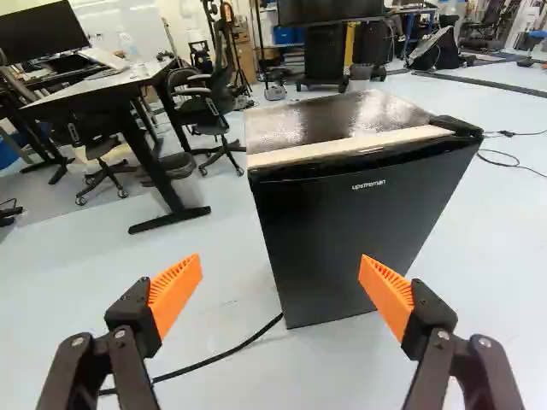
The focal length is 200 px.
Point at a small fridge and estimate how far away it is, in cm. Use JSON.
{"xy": [360, 231], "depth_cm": 50.9}
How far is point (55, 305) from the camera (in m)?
1.044
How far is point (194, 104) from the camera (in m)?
1.636
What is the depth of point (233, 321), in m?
0.938
